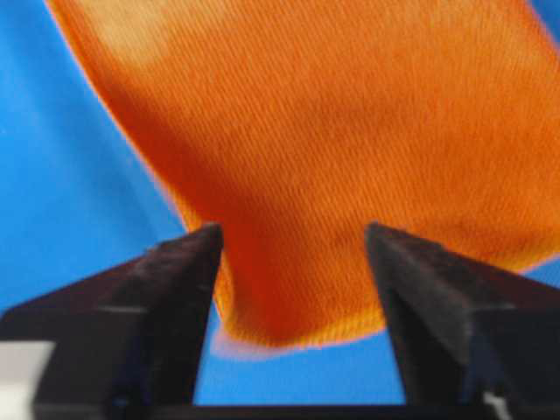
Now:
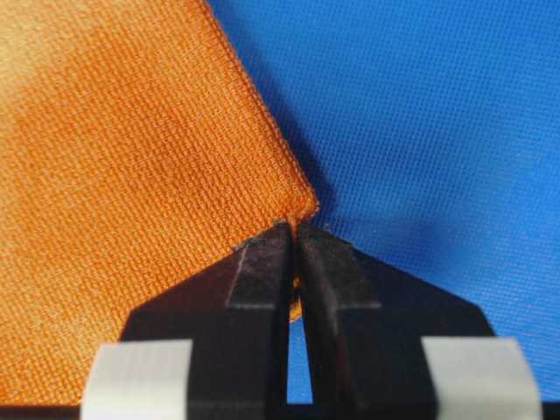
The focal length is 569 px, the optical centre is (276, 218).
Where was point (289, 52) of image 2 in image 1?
out of view
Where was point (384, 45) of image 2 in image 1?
out of view
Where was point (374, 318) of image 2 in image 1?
on the gripper
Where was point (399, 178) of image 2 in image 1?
out of view
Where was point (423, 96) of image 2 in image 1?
out of view
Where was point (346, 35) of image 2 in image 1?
out of view
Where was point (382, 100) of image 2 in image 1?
out of view
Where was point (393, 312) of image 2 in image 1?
on the gripper
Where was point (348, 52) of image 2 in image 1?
out of view
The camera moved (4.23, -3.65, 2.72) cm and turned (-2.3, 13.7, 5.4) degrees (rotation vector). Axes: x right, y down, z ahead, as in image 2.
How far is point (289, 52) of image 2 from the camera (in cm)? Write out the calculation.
Same point in image 1: out of view, so can't triangulate
Depth ~ 15.5 cm
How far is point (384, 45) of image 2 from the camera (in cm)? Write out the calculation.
Same point in image 1: out of view, so can't triangulate
Depth ~ 15.5 cm
